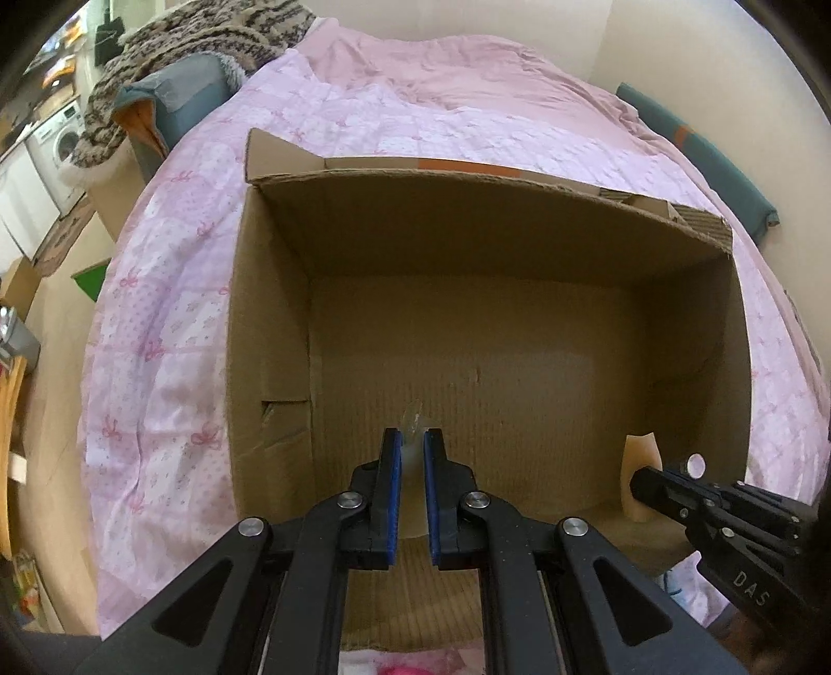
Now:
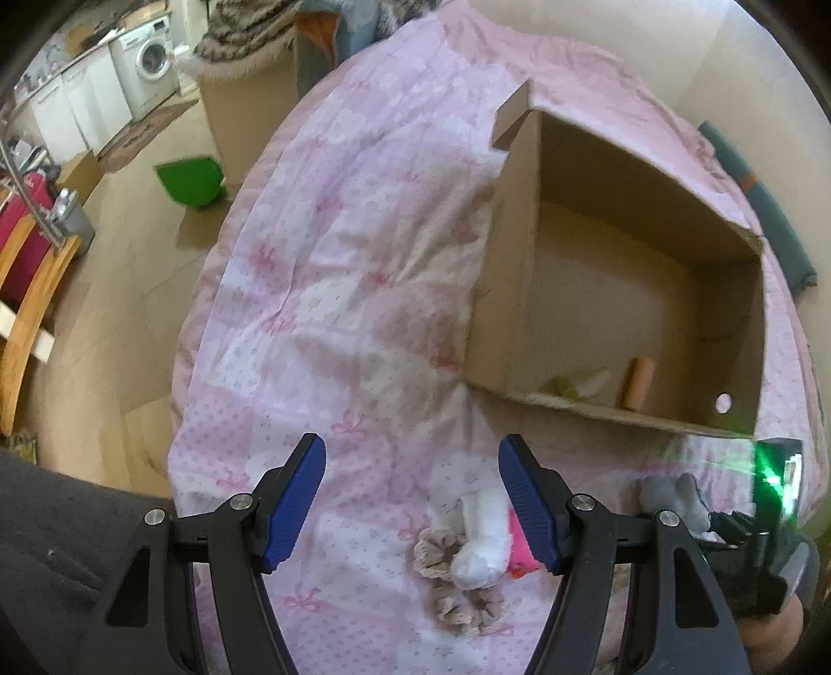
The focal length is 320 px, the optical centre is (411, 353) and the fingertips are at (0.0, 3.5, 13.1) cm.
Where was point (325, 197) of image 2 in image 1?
[151, 340]
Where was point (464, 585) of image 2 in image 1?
out of view
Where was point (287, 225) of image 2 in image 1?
[118, 391]
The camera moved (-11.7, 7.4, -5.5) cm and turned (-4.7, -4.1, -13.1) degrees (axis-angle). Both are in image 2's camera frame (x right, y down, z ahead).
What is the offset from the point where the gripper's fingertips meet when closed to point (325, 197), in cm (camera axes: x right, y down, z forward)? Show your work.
In image 1: (151, 340)
Lens distortion: too large to triangulate
Estimated depth ≈ 26.9 cm
Right of the camera ≈ -8.1 cm
Down from the camera ≈ -14.8 cm
From the fingertips = (right, down, depth) − fingertips = (-8.1, -14.8, 26.9) − (0.0, 3.5, 13.1) = (-8.1, -18.3, 13.8) cm
Between the fingers? no
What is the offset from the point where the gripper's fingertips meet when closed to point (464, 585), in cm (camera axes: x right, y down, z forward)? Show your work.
In image 1: out of view, so can't triangulate
Estimated depth ≈ 14.5 cm
Right of the camera ≈ 3.0 cm
Down from the camera ≈ 13.2 cm
From the fingertips = (right, down, depth) − fingertips = (3.0, 13.2, 14.5) − (0.0, 3.5, 13.1) = (3.0, 9.7, 1.4) cm
Between the fingers? no
